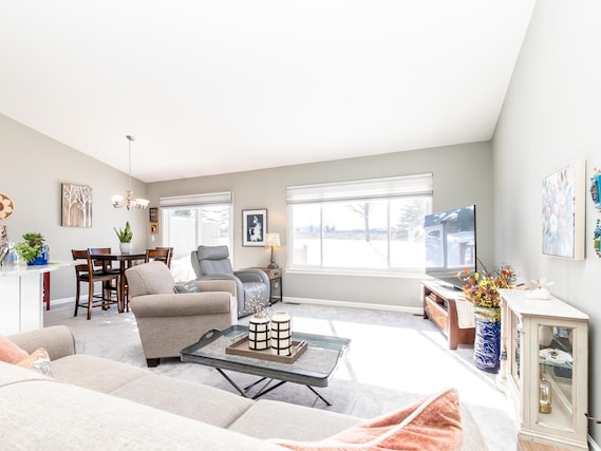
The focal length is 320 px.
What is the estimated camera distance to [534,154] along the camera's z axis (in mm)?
2486

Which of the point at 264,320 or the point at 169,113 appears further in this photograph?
the point at 169,113

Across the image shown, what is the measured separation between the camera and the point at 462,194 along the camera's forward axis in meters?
4.20

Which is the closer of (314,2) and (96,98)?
(314,2)

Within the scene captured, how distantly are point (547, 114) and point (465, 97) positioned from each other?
3.95 feet

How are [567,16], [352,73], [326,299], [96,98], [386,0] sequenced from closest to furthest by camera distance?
[567,16], [386,0], [352,73], [96,98], [326,299]

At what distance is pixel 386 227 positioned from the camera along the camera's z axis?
15.3ft

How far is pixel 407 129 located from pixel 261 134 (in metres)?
1.87

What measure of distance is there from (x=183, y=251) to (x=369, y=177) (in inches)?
156

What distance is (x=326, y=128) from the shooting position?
4.01m

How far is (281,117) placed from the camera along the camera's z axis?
3831mm

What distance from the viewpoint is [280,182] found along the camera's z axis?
17.4ft

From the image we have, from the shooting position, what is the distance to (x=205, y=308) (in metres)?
2.58

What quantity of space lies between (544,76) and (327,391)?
8.63 feet

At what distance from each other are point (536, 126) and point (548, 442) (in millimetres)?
2068

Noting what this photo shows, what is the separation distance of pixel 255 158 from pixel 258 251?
1.58 metres

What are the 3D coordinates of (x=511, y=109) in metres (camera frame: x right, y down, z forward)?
(1.99, -1.10, 3.07)

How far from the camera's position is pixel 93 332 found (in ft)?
11.4

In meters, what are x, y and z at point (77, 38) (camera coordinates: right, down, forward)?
(-2.04, -1.71, 2.80)

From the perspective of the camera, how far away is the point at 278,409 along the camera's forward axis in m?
1.15

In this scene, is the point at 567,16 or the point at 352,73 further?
the point at 352,73

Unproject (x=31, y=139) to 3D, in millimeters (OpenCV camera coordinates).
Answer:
(-4126, -1309, 4669)

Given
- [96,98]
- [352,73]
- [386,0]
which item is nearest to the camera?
[386,0]
